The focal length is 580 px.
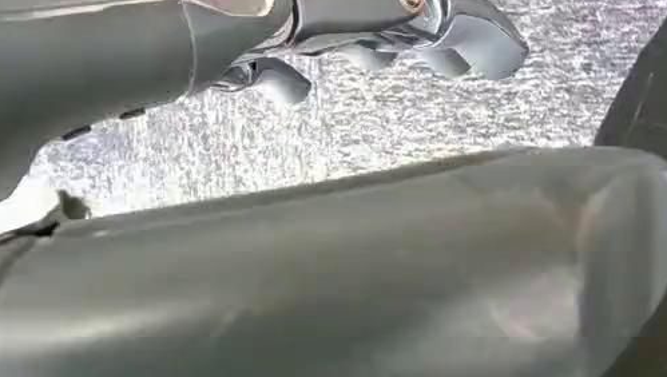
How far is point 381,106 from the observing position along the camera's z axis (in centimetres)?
70.3

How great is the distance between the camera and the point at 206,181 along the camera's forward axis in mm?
889

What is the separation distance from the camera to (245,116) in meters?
0.820

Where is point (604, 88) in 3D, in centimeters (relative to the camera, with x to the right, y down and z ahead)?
(26.9, -9.9, 56.1)

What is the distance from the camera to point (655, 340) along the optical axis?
7.9 centimetres

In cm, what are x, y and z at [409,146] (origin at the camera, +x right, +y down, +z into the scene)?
(9.2, -5.0, 69.3)

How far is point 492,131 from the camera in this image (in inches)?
24.92

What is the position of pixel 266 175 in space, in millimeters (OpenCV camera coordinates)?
(-91, -17, 821)

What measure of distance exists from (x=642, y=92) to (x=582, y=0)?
19.37 inches

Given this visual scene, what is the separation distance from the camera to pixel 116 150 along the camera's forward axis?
987 mm

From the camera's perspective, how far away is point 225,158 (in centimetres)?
85.8

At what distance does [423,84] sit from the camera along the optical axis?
2.194 feet

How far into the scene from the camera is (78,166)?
3.461ft
